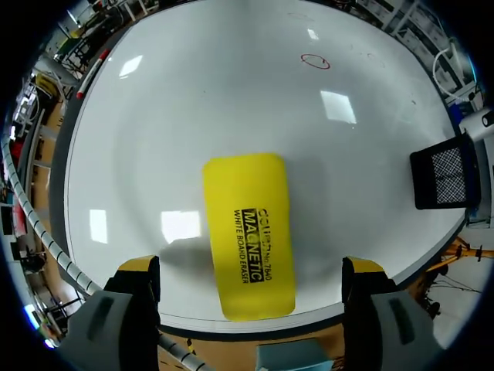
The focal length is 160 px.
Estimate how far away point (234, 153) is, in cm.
12.3
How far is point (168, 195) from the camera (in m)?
0.119
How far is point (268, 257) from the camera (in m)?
0.089
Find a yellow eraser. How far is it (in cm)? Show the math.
Position in the image: (245, 187)
Opposite edges: (211, 241), (289, 233)
Size in pixels = sqrt((289 - 211)^2 + (241 - 233)^2) = 78 px
Physical size: about 4.6 cm
Distance from the camera = focal length * physical size / size in pixels = 160 * 4.6 / 78 = 9.4 cm
